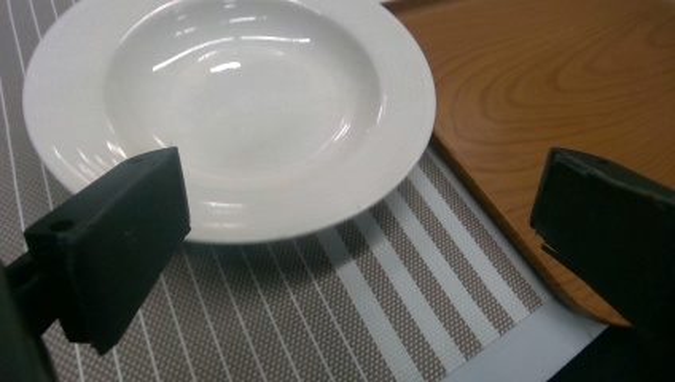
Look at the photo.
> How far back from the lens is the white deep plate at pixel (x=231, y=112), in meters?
It's roughly 0.209 m from the lens.
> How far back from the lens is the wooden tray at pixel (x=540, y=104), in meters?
It's roughly 0.254 m from the lens.
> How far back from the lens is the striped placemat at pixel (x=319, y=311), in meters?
It's roughly 0.163 m from the lens.
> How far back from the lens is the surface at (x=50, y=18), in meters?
It's roughly 0.236 m from the lens.
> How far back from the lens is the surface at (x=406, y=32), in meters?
It's roughly 0.226 m from the lens.
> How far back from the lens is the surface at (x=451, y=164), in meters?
It's roughly 0.215 m from the lens.
